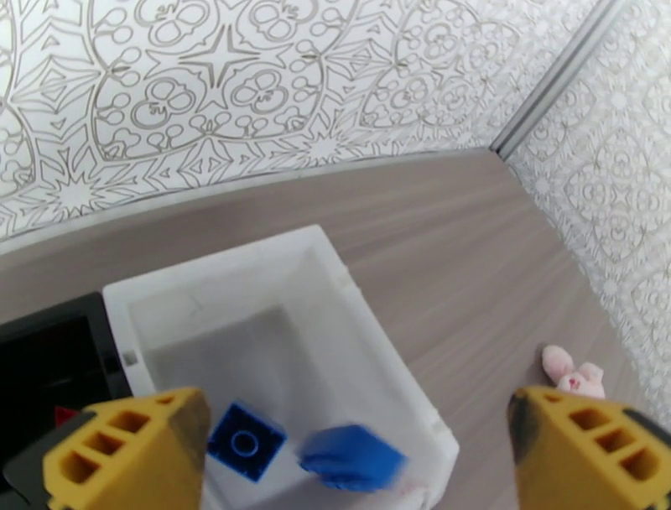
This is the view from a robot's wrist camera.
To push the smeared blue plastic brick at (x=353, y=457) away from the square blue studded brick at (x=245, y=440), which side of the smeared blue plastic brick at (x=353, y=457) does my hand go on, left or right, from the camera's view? Left.
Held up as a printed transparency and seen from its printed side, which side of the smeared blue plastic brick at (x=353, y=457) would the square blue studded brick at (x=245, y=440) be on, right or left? Left.
